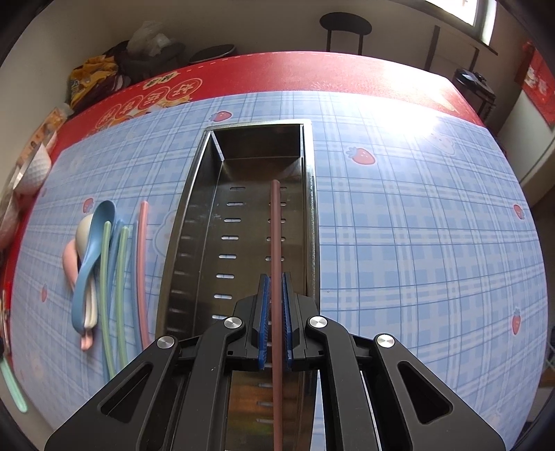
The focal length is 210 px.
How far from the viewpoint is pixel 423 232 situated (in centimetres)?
15.5

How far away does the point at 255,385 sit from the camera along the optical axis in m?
0.12

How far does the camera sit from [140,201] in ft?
0.65

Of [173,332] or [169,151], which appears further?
[169,151]

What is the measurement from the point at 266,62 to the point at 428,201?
14.38 inches

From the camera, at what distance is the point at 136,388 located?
4.4 centimetres

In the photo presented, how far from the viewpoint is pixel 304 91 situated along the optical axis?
0.837 feet

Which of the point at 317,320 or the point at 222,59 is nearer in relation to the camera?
the point at 317,320

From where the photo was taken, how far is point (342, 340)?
0.217ft

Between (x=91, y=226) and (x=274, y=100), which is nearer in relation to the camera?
(x=91, y=226)

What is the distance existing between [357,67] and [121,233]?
0.45 m

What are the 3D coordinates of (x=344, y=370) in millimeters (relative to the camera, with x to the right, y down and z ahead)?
(21, 42, 52)

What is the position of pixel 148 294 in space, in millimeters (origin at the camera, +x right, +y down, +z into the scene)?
(-108, 55, 156)

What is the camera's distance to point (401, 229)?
0.522ft

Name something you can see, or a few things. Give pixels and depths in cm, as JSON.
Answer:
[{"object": "red tablecloth", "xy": [312, 69], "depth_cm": 28.9}, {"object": "long perforated steel tray", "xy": [239, 215], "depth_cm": 17.8}, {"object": "blue checked mat", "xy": [416, 226], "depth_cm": 15.9}]

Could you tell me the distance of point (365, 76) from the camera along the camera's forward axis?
0.28 metres

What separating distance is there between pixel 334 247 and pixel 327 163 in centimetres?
8.5

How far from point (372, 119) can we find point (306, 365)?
0.27 meters
